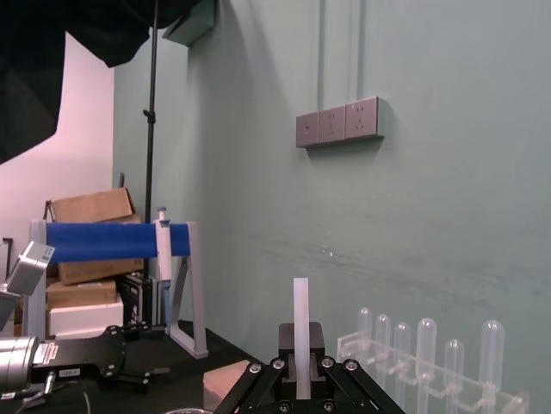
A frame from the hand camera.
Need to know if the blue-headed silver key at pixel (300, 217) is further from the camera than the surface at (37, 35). This photo doesn't show any blue-headed silver key.
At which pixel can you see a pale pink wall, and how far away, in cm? (86, 129), 239 centimeters
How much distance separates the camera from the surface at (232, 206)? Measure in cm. In this image, the depth of the surface at (232, 206) is roughly 127 centimeters.
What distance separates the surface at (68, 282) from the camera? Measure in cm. The surface at (68, 282) sits 171 centimeters from the camera.
